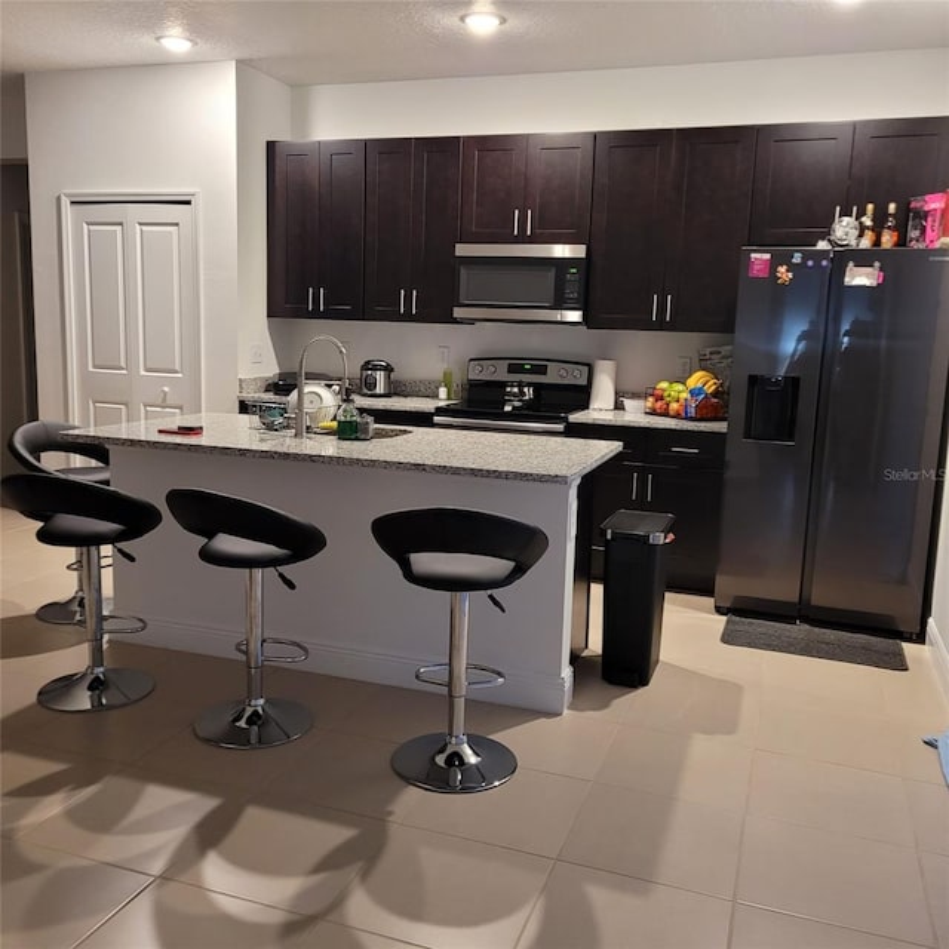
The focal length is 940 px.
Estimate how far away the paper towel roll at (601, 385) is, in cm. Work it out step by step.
Endpoints: (604, 359), (602, 411)
True span ≈ 30.0 cm
Apparent span = √((604 - 602)² + (411 - 359)²) = 52 px
Distance = focal length · true span / apparent span = 940 · 30.0 / 52 = 542.3 cm
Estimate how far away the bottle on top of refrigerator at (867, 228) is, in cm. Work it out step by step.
Endpoints: (869, 202), (867, 248)
True span ≈ 21.9 cm
Apparent span = √((869 - 867)² + (248 - 202)²) = 46 px
Distance = focal length · true span / apparent span = 940 · 21.9 / 46 = 447.5 cm
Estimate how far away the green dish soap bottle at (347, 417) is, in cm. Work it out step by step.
Endpoints: (349, 395), (346, 440)
True span ≈ 17.7 cm
Apparent span = √((349 - 346)² + (440 - 395)²) = 45 px
Distance = focal length · true span / apparent span = 940 · 17.7 / 45 = 369.7 cm
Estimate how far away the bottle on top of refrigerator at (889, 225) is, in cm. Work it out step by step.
Endpoints: (889, 202), (889, 248)
True span ≈ 21.8 cm
Apparent span = 248 - 202 = 46 px
Distance = focal length · true span / apparent span = 940 · 21.8 / 46 = 445.5 cm
